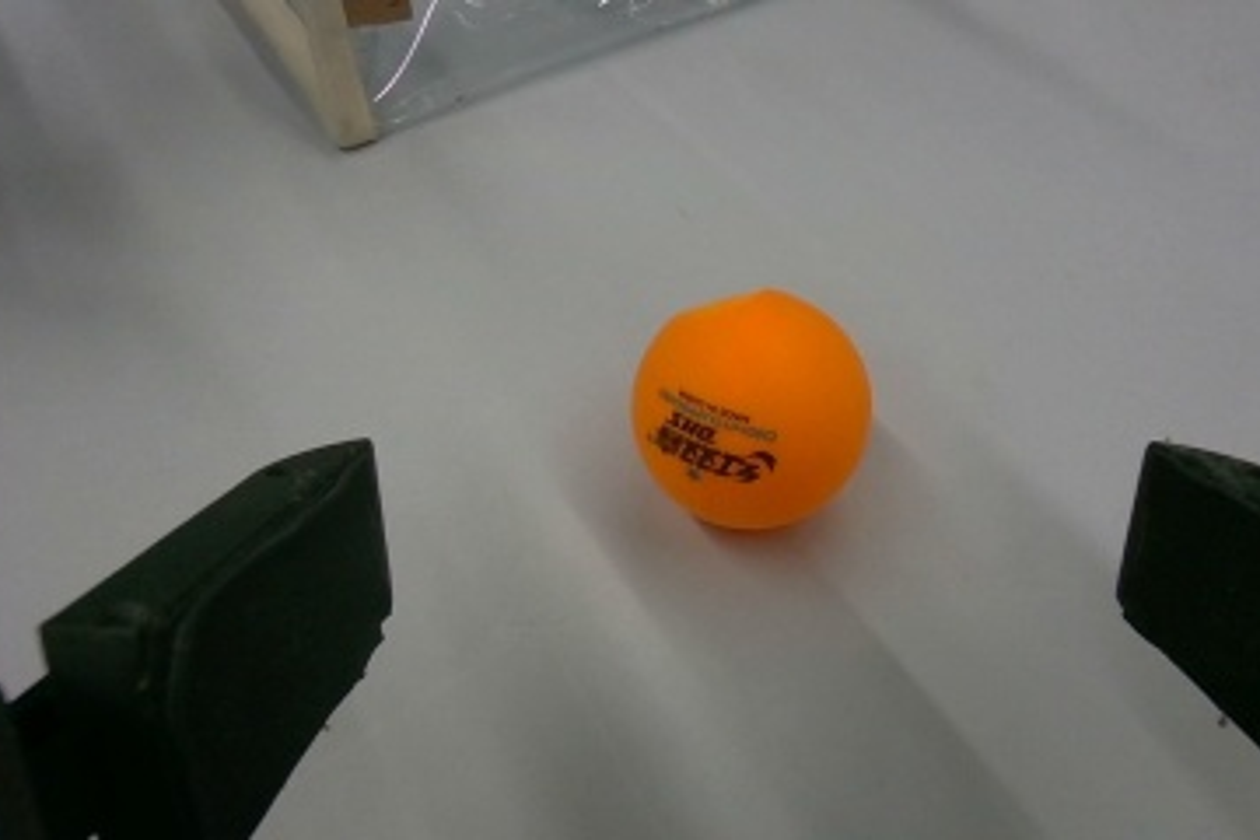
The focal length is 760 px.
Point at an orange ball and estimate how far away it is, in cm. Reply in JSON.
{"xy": [754, 383], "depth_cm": 11.0}
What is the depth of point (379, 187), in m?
0.191
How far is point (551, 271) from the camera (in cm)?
17.4
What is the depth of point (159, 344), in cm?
16.3
